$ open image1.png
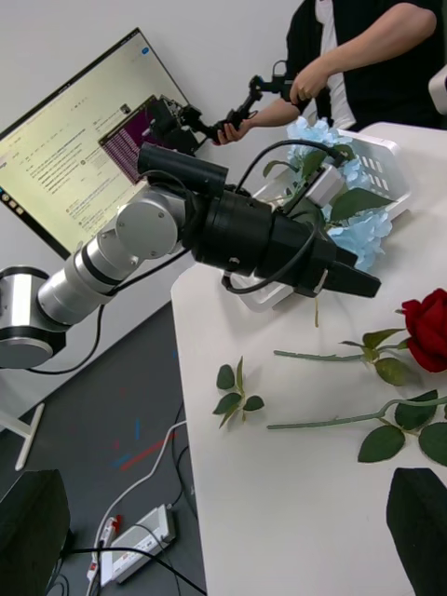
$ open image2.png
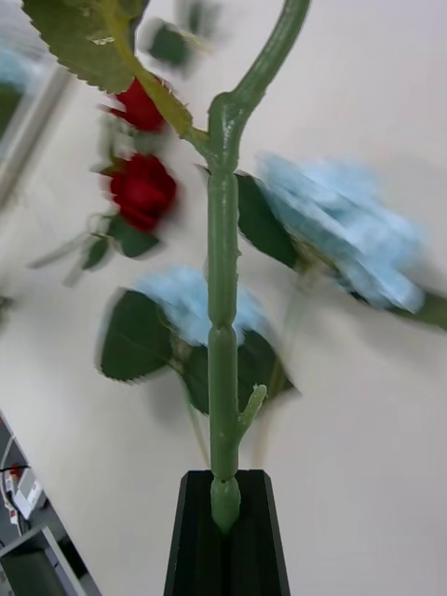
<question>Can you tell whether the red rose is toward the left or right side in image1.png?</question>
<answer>Right</answer>
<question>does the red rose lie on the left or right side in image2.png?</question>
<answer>Left</answer>
